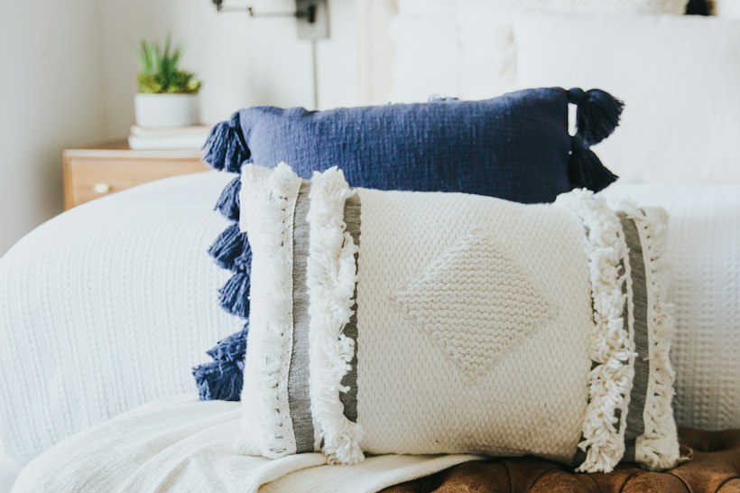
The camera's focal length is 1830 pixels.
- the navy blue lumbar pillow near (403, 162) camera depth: 2.5 m
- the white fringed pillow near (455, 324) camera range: 2.2 m
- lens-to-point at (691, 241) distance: 2.5 m
